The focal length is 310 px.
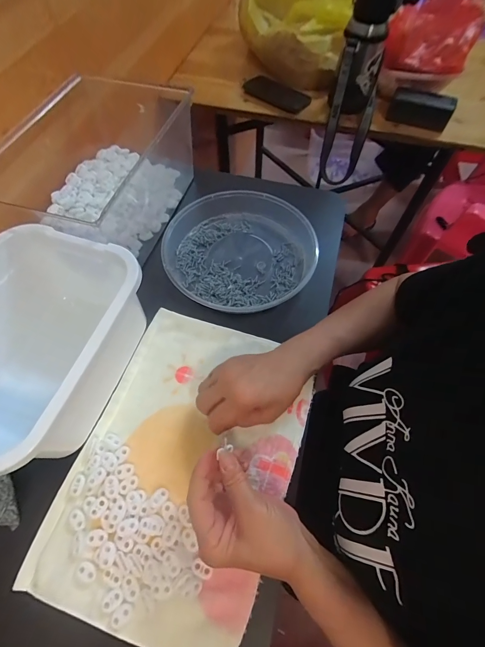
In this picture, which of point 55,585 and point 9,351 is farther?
point 9,351

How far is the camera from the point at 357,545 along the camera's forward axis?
278mm

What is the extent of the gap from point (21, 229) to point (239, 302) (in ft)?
0.94

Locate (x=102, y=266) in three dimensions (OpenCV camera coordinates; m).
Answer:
(-0.175, -0.071, 0.384)

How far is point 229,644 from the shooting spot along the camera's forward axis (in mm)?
288

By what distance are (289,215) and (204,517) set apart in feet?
1.47

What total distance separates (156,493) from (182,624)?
0.12m

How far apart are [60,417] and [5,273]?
0.625ft

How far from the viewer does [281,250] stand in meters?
0.51

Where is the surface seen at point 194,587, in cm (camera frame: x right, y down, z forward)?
(-4.6, 25.3, 29.6)

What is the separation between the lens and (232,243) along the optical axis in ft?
1.69

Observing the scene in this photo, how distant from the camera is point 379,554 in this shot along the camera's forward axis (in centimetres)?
25.8

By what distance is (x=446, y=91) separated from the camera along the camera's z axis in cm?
68.5

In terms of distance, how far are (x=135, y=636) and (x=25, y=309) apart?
40.3 cm

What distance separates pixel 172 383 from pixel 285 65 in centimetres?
83.1

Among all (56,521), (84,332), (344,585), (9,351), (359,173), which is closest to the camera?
(344,585)

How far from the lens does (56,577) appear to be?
1.015 ft

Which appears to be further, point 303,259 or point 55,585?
point 303,259

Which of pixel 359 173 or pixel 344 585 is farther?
pixel 359 173

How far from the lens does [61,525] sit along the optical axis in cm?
32.9

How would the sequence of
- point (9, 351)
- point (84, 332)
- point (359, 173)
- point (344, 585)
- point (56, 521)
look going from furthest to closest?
point (359, 173), point (84, 332), point (9, 351), point (56, 521), point (344, 585)

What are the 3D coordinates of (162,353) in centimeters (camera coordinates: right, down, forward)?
(-10.9, 4.1, 42.0)

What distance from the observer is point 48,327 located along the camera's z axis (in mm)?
451
